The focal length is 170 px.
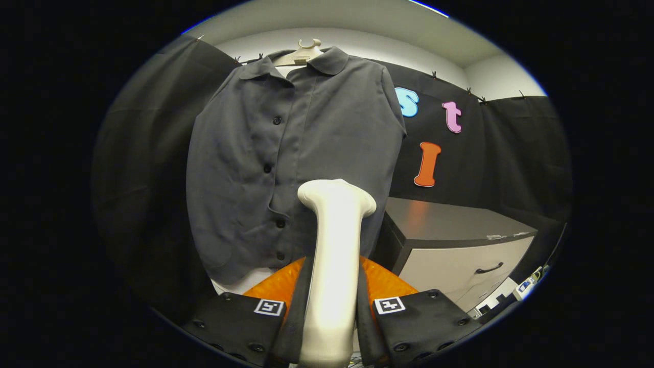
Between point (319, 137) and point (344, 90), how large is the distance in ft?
0.421

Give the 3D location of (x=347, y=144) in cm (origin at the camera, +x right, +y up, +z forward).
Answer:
(2.4, 8.8, 26.8)

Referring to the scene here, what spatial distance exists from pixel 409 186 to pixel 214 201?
1.064 m

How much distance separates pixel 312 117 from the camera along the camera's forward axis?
266mm

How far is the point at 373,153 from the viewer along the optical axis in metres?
0.267

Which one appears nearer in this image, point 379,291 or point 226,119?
point 379,291

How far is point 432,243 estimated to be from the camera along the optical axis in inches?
9.73

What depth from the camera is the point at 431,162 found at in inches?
39.21

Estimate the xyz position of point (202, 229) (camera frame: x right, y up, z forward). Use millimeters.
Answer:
(-270, -93, 261)

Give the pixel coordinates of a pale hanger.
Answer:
(301, 53)

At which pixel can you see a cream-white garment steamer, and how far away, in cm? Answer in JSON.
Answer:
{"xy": [334, 240], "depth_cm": 12.7}

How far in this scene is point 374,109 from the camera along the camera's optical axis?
26.6 cm

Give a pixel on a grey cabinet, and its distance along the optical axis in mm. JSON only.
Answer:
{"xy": [460, 240], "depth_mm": 249}

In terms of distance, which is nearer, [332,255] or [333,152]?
[332,255]

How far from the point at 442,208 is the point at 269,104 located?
1.959 ft

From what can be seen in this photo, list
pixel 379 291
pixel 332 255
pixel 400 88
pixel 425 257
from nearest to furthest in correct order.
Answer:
pixel 379 291 < pixel 332 255 < pixel 425 257 < pixel 400 88

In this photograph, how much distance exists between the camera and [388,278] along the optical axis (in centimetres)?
9.8

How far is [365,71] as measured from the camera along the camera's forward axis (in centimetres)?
26.8

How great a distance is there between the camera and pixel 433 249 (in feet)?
0.808

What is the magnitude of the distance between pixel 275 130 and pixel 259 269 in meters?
0.307

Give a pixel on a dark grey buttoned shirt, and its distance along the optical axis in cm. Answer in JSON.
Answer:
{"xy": [286, 153], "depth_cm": 26.3}
